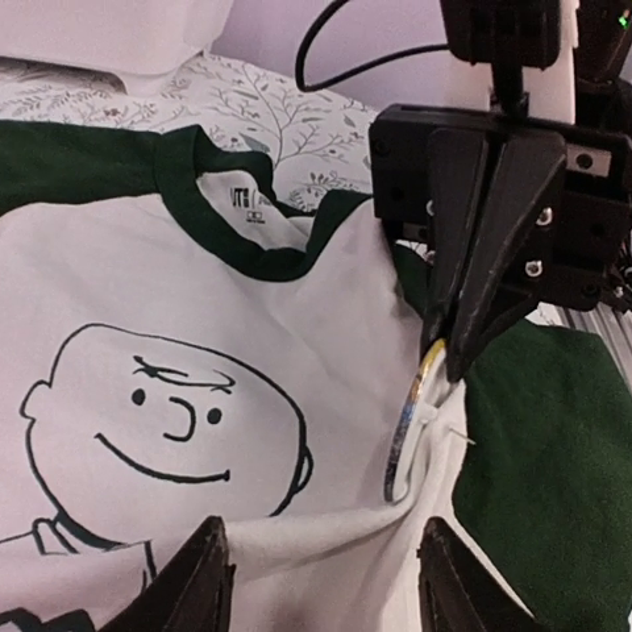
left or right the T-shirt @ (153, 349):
Left.
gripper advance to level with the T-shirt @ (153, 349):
84 millimetres.
